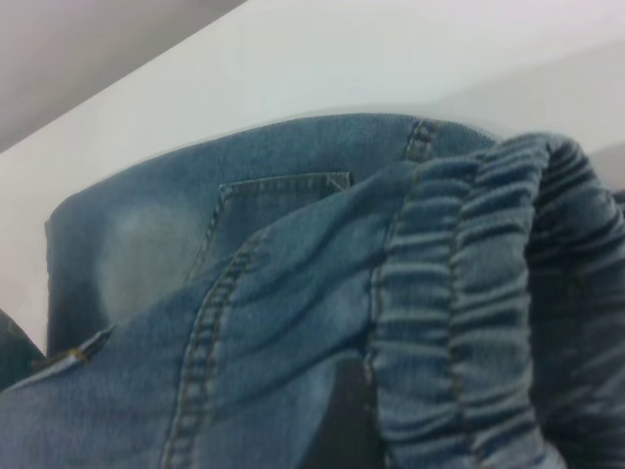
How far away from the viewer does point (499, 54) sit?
27.6 centimetres

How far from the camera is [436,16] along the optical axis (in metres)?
0.302

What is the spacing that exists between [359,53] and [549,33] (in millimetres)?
104

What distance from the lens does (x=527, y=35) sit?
0.876ft

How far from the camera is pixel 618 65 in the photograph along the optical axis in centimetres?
23.6

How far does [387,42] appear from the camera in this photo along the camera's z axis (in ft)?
1.046

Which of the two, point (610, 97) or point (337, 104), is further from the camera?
point (337, 104)

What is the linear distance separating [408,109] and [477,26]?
50 millimetres

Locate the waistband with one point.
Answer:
[459,321]

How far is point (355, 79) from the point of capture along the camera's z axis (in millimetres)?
331

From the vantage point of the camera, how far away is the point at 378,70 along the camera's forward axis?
32.2cm

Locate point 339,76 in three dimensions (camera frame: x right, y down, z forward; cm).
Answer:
(1.8, -9.3, 33.8)

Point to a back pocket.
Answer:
(273,205)

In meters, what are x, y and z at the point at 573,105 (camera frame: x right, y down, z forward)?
(0.110, -0.057, 0.249)

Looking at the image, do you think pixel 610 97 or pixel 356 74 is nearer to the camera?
pixel 610 97

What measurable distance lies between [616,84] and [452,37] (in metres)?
0.087

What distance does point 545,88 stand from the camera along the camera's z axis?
25.8cm

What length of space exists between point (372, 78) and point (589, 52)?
0.112 m
